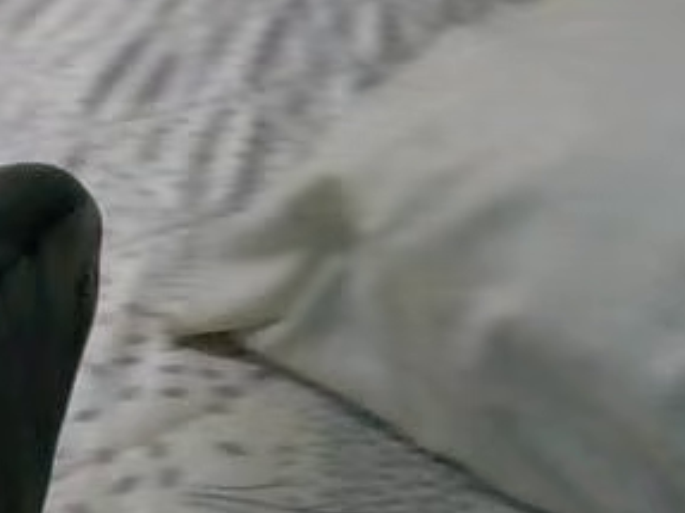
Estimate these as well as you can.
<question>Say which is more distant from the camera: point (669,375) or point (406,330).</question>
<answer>Looks like point (406,330).</answer>
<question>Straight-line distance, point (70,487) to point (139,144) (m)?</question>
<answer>Around 0.221 m, point to point.</answer>
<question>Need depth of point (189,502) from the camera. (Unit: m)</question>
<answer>Somewhere near 0.308 m.</answer>
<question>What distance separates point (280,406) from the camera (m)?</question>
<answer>About 0.345 m.</answer>
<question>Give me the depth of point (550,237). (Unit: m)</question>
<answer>About 0.277 m from the camera.</answer>
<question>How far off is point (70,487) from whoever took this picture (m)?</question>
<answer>Depth: 0.308 m.</answer>
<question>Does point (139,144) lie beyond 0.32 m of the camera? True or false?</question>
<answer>true</answer>
